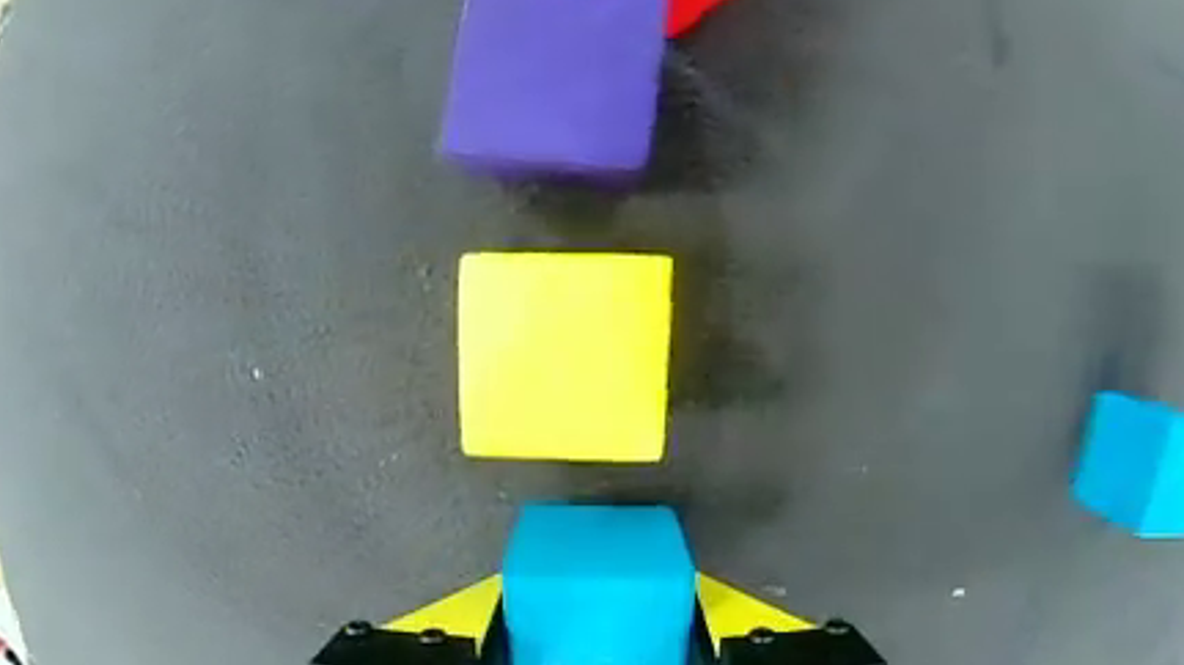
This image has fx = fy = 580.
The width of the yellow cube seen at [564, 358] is 3.0 centimetres.
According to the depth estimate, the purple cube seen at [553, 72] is 7.3 centimetres from the camera.
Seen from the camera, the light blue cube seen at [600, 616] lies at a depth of 8.5 centimetres.
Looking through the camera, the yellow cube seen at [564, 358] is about 8.0 centimetres away.
